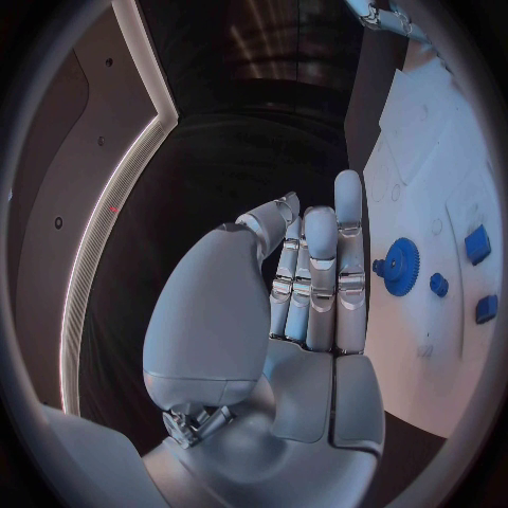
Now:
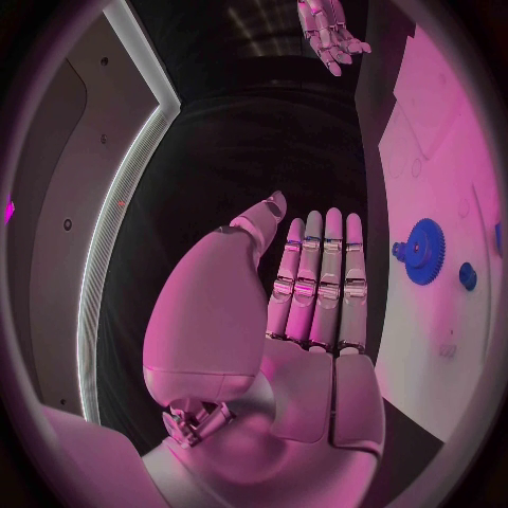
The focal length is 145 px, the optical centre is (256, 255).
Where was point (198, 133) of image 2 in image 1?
[194, 147]
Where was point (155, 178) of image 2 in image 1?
[148, 187]
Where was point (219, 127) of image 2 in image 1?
[214, 143]
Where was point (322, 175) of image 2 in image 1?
[310, 196]
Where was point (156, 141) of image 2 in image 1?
[152, 150]
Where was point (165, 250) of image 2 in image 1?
[155, 260]
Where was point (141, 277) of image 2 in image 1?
[129, 285]
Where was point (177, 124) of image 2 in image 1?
[173, 136]
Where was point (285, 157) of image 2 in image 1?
[276, 177]
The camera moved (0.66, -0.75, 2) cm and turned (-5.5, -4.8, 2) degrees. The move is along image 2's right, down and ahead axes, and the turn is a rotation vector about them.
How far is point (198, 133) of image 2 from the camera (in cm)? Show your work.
In image 1: (194, 147)
Lens distortion: too large to triangulate
Estimated depth ≈ 92.3 cm
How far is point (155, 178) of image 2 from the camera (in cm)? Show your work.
In image 1: (148, 187)
Lens distortion: too large to triangulate
Estimated depth ≈ 92.9 cm
